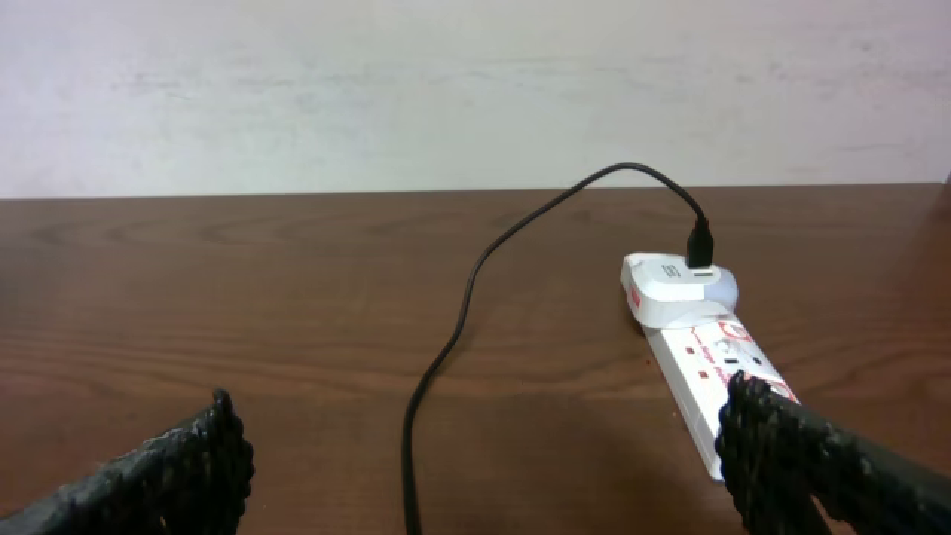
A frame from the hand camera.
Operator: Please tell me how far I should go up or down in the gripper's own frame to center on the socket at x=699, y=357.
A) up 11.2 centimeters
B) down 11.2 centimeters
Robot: B
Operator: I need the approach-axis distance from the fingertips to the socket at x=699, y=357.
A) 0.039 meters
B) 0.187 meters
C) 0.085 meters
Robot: B
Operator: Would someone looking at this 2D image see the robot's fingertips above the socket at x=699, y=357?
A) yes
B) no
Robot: B
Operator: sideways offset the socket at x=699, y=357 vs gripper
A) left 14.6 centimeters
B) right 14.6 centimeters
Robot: B
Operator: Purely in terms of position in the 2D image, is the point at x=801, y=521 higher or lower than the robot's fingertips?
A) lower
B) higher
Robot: A
